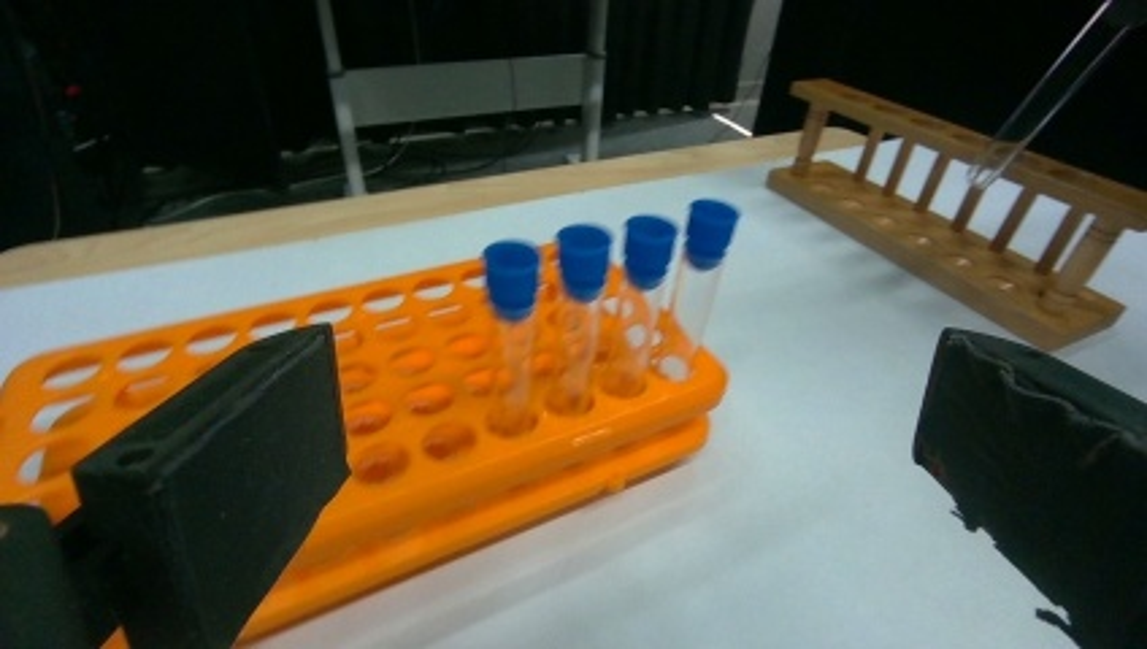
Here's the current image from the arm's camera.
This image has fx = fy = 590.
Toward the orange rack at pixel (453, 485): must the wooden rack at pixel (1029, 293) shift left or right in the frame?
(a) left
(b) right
a
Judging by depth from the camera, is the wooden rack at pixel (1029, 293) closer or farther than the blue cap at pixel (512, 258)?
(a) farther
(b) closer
a
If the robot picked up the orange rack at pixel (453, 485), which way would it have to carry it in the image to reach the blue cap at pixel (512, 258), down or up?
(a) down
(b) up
b
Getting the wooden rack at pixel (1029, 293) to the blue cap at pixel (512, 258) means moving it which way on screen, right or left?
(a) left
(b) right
a
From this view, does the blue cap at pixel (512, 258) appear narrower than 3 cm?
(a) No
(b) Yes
b
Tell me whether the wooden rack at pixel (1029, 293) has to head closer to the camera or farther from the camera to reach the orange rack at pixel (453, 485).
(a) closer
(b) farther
a
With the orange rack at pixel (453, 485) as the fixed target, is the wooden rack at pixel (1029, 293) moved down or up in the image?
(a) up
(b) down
b
